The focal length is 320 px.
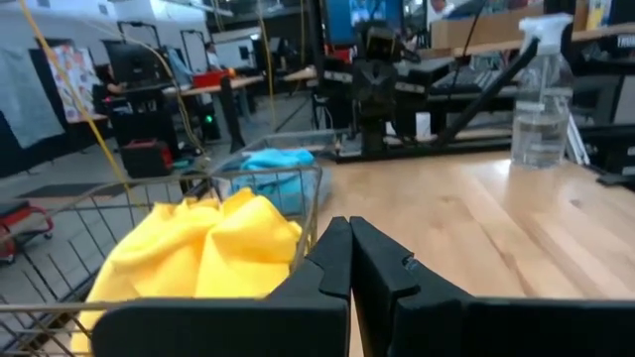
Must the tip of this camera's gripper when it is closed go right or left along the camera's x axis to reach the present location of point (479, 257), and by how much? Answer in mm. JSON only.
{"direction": "right", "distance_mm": 183}

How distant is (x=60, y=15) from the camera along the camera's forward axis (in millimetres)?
4474

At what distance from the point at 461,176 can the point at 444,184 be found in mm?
56

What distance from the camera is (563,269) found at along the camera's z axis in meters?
0.349

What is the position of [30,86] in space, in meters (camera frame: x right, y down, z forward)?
(-4.117, -1.355, 4.524)

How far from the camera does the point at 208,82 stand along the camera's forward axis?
183.46 inches

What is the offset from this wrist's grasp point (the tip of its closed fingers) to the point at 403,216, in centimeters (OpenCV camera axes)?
(12.0, 3.5, 39.3)

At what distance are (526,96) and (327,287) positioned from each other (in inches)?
26.26

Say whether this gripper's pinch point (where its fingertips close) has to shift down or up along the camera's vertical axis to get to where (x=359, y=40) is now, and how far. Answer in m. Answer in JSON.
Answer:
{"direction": "up", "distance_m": 0.278}

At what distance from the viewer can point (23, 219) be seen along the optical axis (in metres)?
2.617

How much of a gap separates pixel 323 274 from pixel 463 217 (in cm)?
46.2

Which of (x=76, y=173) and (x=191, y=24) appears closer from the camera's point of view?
(x=76, y=173)

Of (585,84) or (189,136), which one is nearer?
(585,84)

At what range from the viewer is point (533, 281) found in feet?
1.113

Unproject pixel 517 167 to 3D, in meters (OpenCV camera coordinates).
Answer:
(0.386, -0.029, 0.624)

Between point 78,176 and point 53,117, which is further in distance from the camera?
point 53,117

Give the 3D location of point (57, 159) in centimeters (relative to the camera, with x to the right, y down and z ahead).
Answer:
(-399.2, -34.8, 482.9)

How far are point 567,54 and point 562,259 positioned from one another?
0.443m

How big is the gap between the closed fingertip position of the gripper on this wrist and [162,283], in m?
0.253

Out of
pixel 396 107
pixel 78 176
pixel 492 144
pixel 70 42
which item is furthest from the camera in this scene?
pixel 70 42

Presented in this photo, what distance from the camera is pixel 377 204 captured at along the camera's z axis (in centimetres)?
55.1

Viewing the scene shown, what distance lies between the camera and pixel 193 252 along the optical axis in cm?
30.5

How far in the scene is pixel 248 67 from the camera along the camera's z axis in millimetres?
5552

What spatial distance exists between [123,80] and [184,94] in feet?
2.333

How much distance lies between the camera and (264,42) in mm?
5495

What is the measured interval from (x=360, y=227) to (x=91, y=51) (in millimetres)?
6207

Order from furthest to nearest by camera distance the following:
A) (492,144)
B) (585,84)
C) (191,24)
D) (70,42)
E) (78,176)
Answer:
(191,24)
(70,42)
(78,176)
(585,84)
(492,144)
